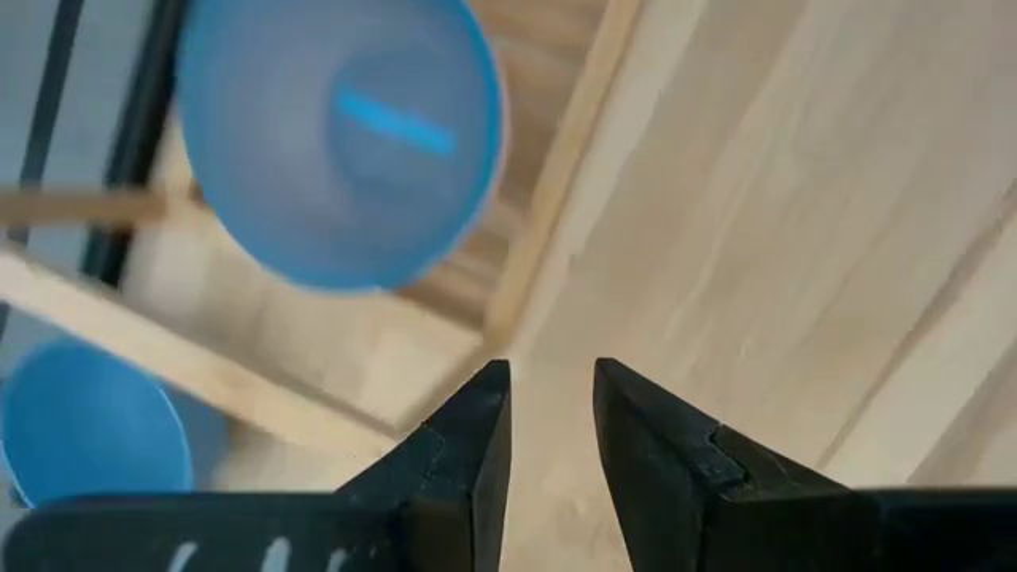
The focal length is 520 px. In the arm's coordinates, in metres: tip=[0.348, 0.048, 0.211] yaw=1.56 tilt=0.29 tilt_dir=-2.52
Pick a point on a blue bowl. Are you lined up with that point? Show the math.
Blue bowl: pixel (340, 89)
Spot straight below the gripper: (590, 281)
Offset right in the image ≈ -0.145 m
Offset up in the image ≈ 0.114 m
Image right, in the arm's axes = (cos(yaw), sin(yaw)) = (cos(1.56), sin(1.56)) = (0.011, 1.000)
Image up, in the arm's axes = (-sin(yaw), cos(yaw)) = (-1.000, 0.011)
Move = offset right × image right + offset up × image up = -0.145 × (0.011, 1.000) + 0.114 × (-1.000, 0.011) = (-0.116, -0.144) m
Target = tip + move = (0.348, 0.048) + (-0.116, -0.144) = (0.232, -0.096) m
Distance to move = √((-0.116)² + (-0.144)²) = 0.185 m
Lined up (within 0.02 m)? 0.185 ≥ 0.02, so no
